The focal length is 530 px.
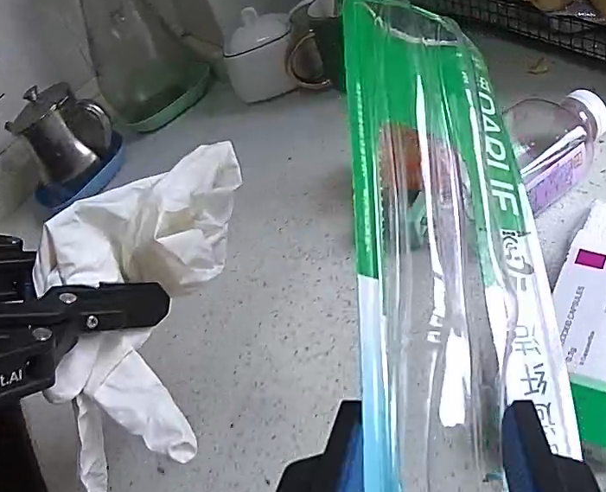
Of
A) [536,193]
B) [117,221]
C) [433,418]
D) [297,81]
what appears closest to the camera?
[433,418]

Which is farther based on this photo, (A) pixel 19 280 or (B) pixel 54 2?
(B) pixel 54 2

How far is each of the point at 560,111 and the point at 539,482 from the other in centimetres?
31.2

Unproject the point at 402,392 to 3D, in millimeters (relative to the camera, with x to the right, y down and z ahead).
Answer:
(25, 38, 131)

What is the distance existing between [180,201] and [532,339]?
14.1 centimetres

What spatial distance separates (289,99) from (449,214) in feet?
1.450

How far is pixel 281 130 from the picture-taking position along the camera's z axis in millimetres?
526

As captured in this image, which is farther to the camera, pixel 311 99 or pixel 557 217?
pixel 311 99

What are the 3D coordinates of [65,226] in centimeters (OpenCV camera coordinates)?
(-10.0, -0.9, 20.3)

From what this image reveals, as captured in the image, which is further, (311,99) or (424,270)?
(311,99)

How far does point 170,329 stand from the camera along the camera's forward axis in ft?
1.317

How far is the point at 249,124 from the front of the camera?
0.555 meters

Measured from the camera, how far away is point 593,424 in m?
0.212

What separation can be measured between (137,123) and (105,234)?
45.7 centimetres

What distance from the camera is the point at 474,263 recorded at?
0.143m

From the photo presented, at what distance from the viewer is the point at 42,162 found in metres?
0.563

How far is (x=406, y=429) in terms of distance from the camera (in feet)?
0.418

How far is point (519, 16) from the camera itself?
18.06 inches

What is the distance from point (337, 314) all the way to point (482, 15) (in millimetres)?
363

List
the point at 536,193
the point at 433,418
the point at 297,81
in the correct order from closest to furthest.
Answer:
the point at 433,418 < the point at 536,193 < the point at 297,81

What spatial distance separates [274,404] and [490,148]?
0.734 feet

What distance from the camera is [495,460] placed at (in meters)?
0.122

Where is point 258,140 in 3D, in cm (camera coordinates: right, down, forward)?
(-4.8, -10.6, 52.8)
